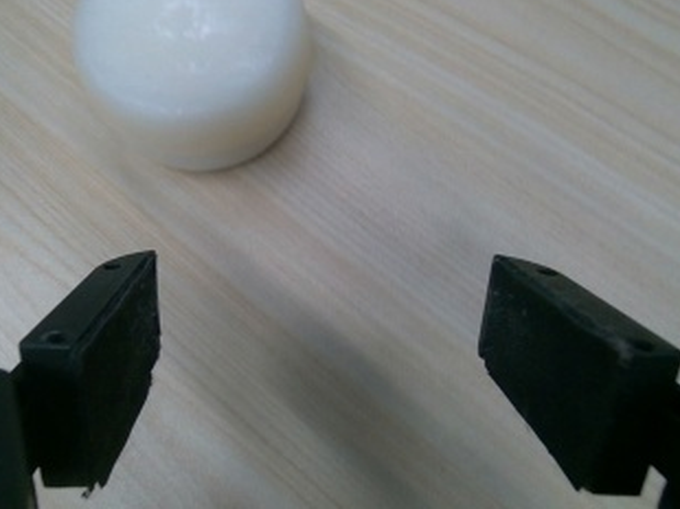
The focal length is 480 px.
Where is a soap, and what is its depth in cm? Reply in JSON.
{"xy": [194, 49], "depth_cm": 12.1}
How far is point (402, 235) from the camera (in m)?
0.144
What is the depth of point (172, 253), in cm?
14.6
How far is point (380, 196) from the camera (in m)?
0.147
